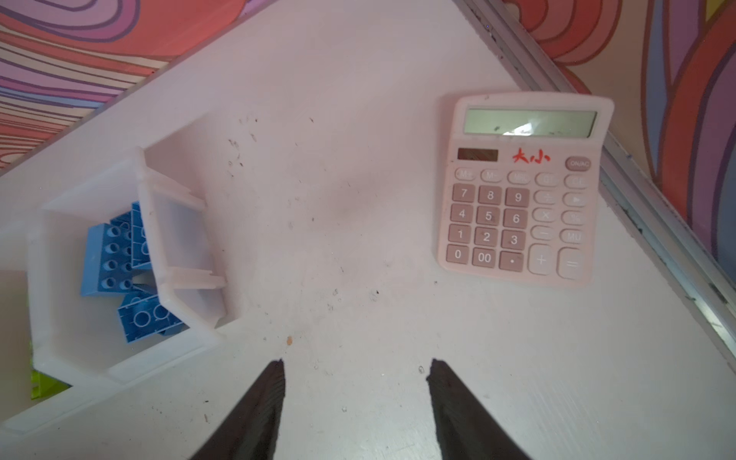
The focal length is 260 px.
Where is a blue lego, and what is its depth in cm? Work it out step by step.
Pixel: (108, 267)
Edges: (106, 223), (106, 295)
Apparent size = 295 - 223 = 72 px
Actual size ~ 6.6 cm
Depth = focal length * actual size / apparent size = 260 * 6.6 / 72 = 23.8 cm
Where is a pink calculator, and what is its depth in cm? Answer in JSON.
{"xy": [519, 200], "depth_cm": 21.9}
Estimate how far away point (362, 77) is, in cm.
30.0
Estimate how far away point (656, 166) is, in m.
0.255
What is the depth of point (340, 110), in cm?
29.6
